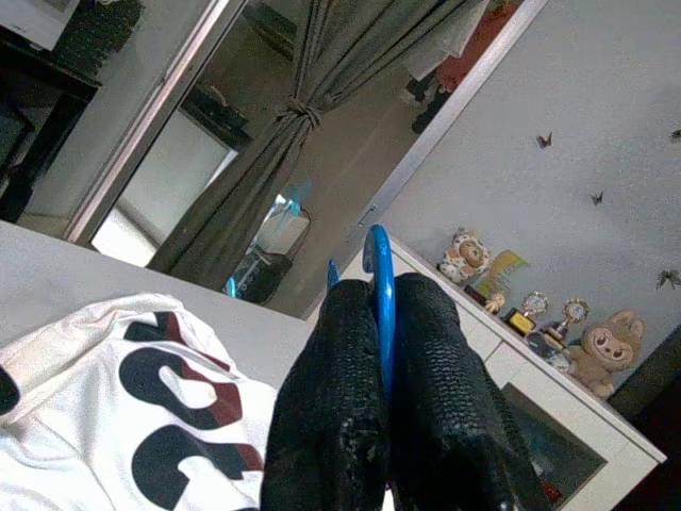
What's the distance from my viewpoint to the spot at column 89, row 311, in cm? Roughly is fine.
35 centimeters

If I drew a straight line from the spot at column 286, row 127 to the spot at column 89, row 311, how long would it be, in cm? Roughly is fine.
108 centimeters

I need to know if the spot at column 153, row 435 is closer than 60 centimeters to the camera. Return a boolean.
true

